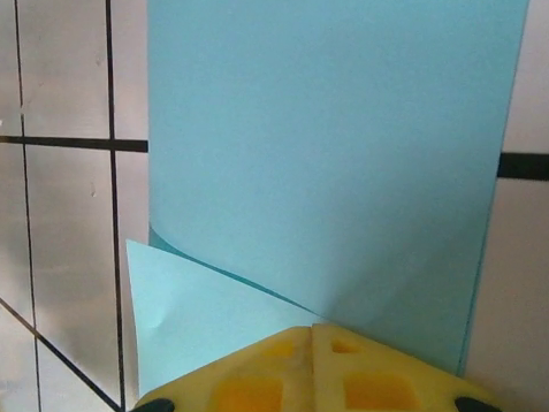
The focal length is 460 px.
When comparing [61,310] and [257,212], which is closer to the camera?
[257,212]

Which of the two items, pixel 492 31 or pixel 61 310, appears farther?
pixel 61 310

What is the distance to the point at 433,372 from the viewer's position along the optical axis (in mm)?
70

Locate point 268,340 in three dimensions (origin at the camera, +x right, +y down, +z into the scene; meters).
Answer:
(-0.001, 0.024, 0.084)

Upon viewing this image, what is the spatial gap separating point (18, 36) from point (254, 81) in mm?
175

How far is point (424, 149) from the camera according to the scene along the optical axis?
7.5cm

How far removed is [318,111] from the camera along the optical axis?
0.091 meters

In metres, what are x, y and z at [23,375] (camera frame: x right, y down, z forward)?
(-0.143, 0.097, 0.272)

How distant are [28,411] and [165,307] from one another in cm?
18.6

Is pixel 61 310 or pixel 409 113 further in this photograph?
pixel 61 310

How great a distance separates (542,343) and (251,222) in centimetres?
6.5

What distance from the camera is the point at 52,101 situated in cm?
19.7

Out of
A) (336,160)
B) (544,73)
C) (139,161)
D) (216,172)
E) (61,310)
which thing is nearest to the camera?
(544,73)

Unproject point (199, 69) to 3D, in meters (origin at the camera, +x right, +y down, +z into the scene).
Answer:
(-0.019, -0.036, 0.118)

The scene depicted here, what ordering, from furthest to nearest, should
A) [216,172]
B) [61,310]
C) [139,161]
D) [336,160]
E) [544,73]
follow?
[61,310]
[139,161]
[216,172]
[336,160]
[544,73]

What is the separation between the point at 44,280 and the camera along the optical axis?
8.93 inches

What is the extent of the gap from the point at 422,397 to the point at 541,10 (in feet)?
0.186

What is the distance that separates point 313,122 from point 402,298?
38 millimetres

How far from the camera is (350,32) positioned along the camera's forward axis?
8.3cm

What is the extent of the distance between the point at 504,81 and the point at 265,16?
55 mm

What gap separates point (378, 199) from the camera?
3.27 inches

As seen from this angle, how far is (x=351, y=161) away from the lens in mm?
86

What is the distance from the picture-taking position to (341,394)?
0.066 meters
